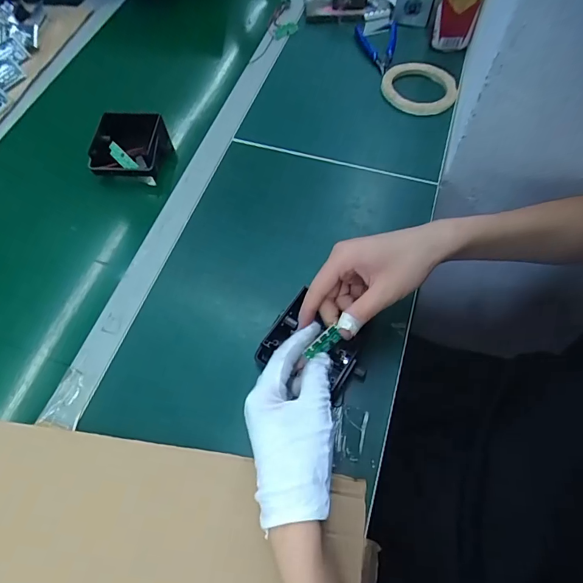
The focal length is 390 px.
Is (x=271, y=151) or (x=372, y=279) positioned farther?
(x=271, y=151)

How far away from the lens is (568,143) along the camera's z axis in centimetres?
44.4

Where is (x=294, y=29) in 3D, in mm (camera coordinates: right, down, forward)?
(5, -471, 711)

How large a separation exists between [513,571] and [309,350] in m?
0.365

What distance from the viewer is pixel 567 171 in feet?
1.526

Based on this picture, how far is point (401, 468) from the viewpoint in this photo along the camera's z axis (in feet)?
1.656

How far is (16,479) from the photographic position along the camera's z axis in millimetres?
343

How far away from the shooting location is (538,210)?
407mm

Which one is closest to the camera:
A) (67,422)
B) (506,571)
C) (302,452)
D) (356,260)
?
(302,452)

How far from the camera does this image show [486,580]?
1.465 feet

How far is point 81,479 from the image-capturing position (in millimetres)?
364

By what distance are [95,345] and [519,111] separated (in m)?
0.534

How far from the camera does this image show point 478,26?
0.577 m

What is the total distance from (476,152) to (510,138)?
0.040 meters

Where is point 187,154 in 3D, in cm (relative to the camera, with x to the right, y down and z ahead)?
(-15.9, -21.0, 60.6)

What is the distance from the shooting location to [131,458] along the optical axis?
377 millimetres

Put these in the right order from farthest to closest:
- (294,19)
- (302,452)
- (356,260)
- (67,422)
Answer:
1. (294,19)
2. (67,422)
3. (356,260)
4. (302,452)

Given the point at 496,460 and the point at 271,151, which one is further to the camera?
the point at 271,151

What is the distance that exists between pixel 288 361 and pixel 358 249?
0.382ft

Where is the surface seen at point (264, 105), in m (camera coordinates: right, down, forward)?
(-0.053, -0.361, 0.767)

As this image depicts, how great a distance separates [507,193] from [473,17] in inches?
11.95

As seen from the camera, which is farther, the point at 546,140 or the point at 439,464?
the point at 439,464

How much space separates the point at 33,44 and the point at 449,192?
0.749 m
